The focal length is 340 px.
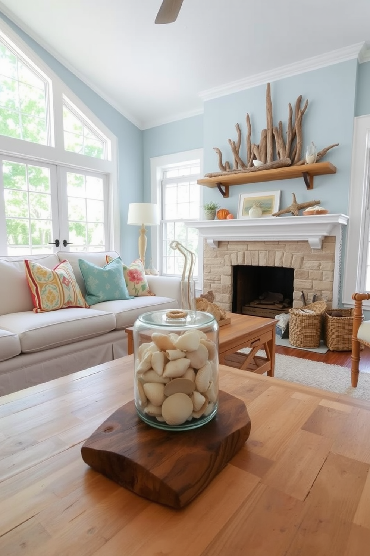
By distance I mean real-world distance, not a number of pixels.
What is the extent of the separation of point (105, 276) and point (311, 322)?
76.6 inches

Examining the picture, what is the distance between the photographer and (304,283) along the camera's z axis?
3.58 meters

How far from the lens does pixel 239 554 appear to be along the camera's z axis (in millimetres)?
513

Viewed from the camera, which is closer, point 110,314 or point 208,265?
point 110,314

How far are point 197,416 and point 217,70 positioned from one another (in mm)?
3989

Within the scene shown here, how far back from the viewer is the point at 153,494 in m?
0.62

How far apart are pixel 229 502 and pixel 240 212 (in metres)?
3.64

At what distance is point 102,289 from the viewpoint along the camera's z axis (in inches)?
114

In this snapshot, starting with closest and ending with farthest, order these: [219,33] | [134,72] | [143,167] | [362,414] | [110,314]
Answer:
1. [362,414]
2. [110,314]
3. [219,33]
4. [134,72]
5. [143,167]

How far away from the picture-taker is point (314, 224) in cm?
330

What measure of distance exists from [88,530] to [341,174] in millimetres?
3570

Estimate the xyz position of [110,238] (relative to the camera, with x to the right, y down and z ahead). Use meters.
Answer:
(-1.05, -0.56, 4.82)

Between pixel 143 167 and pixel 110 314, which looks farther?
pixel 143 167

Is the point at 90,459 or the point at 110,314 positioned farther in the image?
the point at 110,314

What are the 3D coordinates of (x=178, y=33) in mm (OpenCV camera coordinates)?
(-63, -2352, 3279)

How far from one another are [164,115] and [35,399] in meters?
4.60

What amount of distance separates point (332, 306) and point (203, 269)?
1.62 metres

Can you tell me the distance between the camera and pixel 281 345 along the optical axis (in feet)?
10.9

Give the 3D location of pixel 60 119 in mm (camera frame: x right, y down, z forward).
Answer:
(-1490, -1897, 4078)

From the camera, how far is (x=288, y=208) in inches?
140

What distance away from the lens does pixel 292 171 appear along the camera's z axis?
3.41 m

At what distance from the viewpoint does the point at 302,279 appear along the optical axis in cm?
359

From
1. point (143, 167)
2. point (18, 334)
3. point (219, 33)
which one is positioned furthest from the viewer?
point (143, 167)
